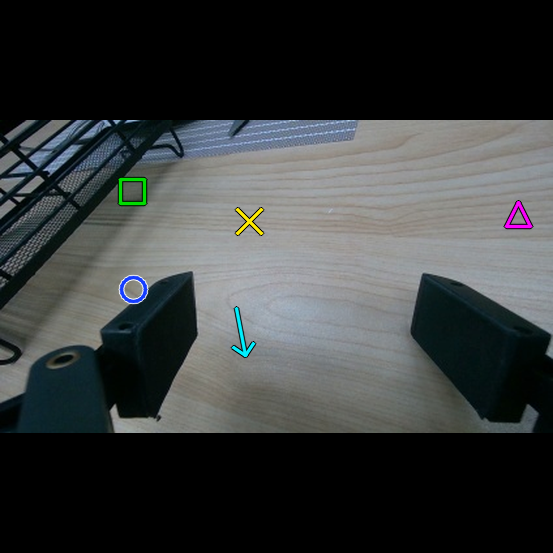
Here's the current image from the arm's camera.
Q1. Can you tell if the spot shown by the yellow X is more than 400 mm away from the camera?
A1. no

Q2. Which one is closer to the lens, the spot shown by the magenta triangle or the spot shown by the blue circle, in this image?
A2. The spot shown by the magenta triangle, I think.

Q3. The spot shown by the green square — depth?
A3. I'd say 242 mm.

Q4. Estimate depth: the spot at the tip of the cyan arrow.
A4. Somewhere near 123 mm.

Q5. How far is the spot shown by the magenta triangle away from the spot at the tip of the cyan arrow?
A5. Close to 133 mm.

